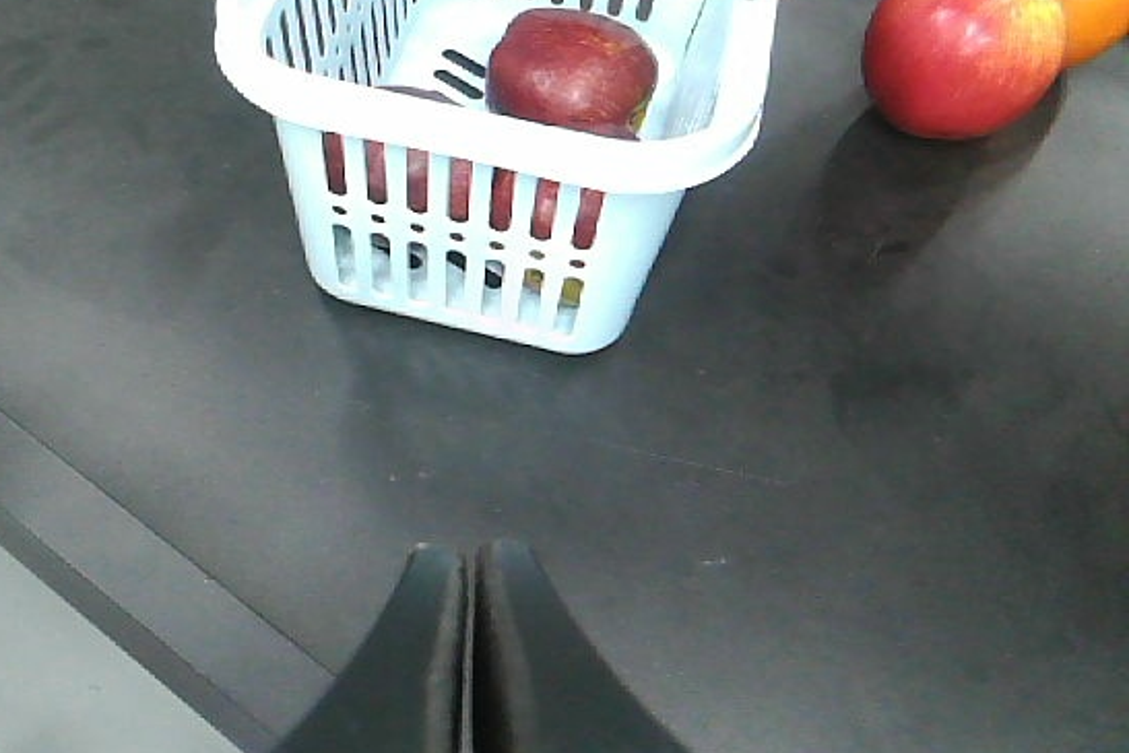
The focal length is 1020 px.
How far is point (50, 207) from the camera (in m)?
0.508
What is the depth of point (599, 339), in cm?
45.7
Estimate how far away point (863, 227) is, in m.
0.531
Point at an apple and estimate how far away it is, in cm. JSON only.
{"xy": [966, 31], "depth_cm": 51.0}
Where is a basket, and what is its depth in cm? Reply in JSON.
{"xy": [465, 217], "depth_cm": 41.4}
